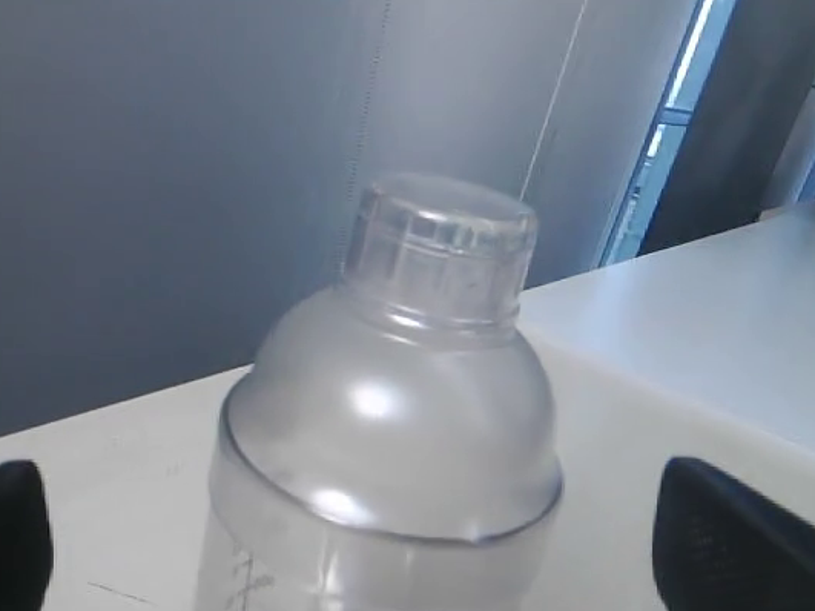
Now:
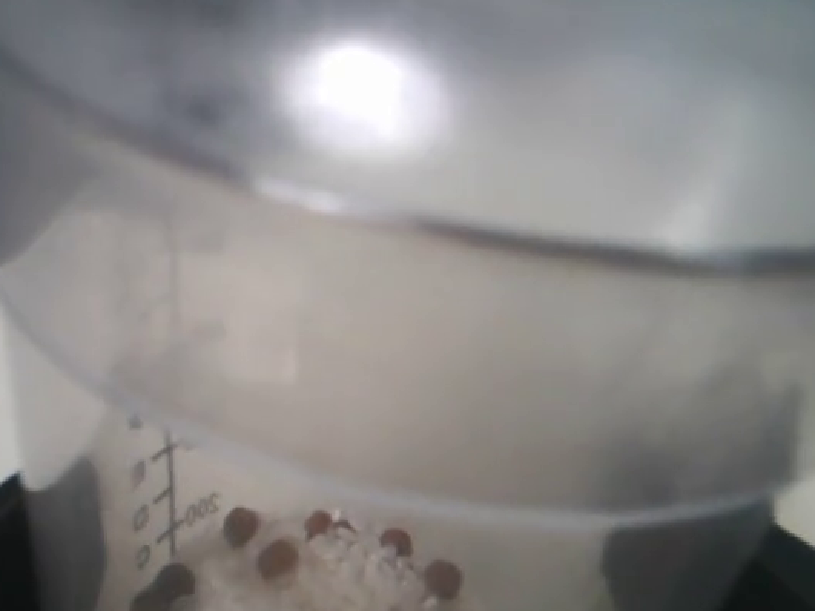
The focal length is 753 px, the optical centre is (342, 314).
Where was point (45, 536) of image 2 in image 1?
on the gripper
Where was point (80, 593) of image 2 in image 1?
on the gripper
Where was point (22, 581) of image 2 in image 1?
on the gripper
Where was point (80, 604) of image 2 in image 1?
on the gripper
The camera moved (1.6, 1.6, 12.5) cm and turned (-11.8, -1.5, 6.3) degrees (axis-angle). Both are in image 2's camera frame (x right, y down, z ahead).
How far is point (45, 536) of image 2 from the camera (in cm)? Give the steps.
Same point in image 1: it moves with the camera, so can't triangulate
Depth by eye ≈ 9.9 cm
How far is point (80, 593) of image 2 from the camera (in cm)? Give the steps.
Same point in image 1: it moves with the camera, so can't triangulate
Depth by eye ≈ 11.1 cm
